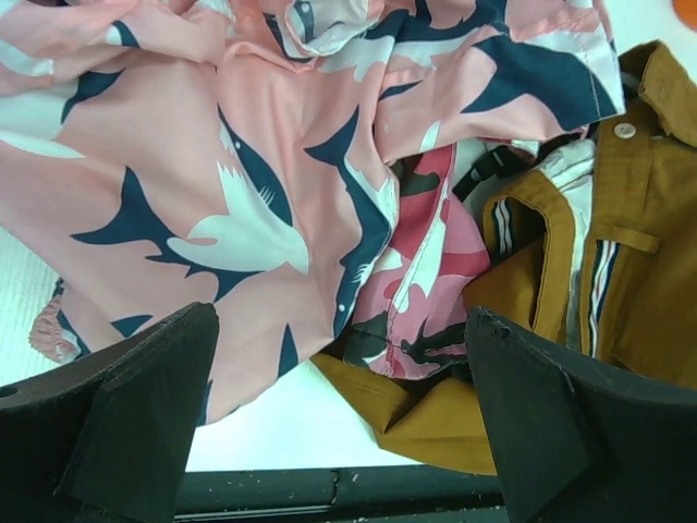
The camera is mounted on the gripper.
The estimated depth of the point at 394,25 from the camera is 25 centimeters.
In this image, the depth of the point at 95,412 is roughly 7 centimeters.
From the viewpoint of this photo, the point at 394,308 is 27 centimeters away.
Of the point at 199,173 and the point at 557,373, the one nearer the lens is the point at 557,373.
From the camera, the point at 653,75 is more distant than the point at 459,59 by 9 centimeters.
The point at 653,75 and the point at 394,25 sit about 21 centimeters from each other.
